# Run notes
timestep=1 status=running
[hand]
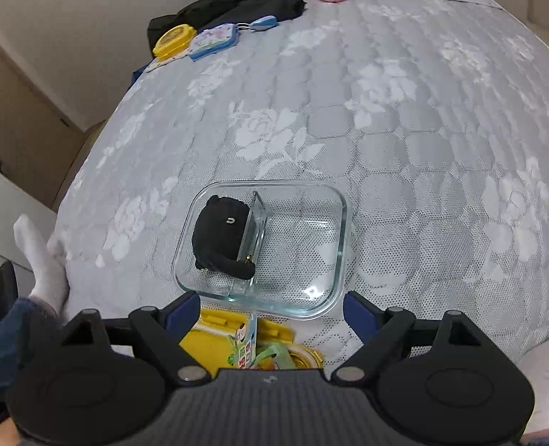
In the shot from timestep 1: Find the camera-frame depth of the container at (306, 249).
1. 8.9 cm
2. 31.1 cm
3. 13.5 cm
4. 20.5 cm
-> 2
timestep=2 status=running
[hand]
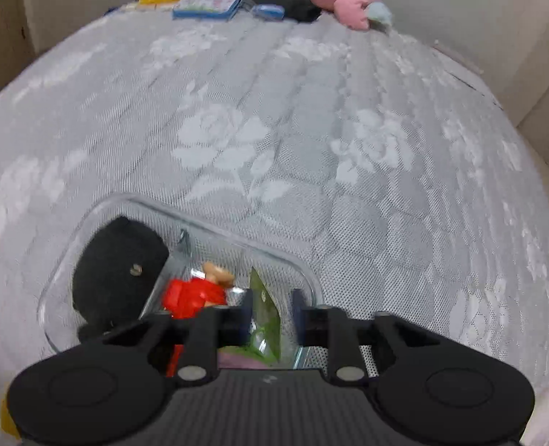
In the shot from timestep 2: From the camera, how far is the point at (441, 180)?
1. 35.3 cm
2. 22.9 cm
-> 1
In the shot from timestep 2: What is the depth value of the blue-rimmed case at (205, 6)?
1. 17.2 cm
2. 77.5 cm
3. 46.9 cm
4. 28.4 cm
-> 3
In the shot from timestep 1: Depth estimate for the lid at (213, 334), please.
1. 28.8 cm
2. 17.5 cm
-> 1
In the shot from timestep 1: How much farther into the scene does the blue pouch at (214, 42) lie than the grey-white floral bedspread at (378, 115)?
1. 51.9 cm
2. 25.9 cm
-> 2
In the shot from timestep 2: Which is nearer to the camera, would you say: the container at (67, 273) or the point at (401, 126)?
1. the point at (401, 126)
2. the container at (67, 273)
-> 2
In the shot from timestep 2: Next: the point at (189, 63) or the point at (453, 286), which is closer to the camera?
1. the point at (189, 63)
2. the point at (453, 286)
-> 2
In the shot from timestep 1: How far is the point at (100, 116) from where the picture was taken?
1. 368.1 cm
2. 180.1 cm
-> 2
